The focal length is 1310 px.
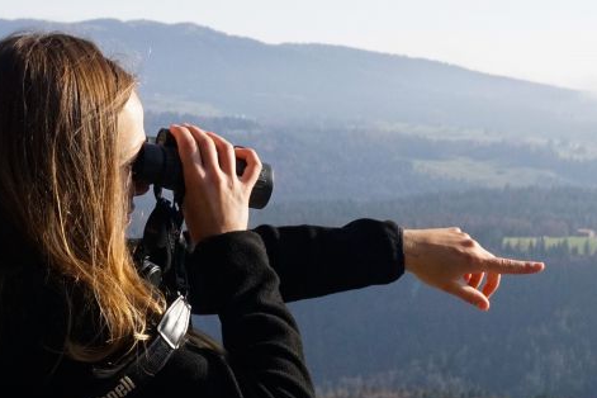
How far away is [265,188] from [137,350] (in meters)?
0.62

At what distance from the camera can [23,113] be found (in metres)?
2.13

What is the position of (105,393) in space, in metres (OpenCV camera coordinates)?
(-0.30, 0.31, 2.08)

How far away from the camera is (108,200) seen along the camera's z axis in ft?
7.04

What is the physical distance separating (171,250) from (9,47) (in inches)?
18.3

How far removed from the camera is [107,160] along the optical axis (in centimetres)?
215

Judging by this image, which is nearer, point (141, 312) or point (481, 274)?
point (141, 312)

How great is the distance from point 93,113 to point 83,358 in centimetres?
40

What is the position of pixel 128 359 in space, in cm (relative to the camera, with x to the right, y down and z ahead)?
(-27, 25, 209)

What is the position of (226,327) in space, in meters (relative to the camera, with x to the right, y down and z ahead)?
(-0.12, 0.22, 2.22)

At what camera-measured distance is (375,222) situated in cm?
279

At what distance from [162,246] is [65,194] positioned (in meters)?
0.33

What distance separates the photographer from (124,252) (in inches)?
84.7

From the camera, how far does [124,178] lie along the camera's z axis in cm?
223

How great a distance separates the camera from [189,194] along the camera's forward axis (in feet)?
7.66

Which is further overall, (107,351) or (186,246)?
(186,246)

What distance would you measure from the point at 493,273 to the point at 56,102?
105cm

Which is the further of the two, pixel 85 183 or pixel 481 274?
pixel 481 274

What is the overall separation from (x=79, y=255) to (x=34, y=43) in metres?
0.38

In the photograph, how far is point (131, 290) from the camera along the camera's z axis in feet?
7.00

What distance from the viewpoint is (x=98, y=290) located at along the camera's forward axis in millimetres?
2061
